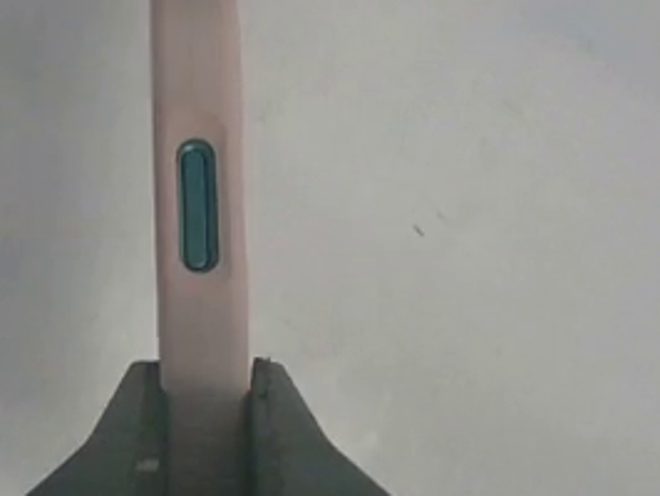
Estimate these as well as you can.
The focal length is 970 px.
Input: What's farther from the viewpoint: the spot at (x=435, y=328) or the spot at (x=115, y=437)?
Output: spot at (x=435, y=328)
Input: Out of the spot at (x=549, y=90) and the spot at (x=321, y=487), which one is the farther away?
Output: spot at (x=549, y=90)
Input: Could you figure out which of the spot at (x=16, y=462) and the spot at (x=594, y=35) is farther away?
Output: spot at (x=594, y=35)
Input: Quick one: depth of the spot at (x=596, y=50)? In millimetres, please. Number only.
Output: 336
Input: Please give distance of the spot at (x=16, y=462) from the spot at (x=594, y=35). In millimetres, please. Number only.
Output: 231
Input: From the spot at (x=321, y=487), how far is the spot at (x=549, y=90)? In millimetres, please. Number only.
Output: 257
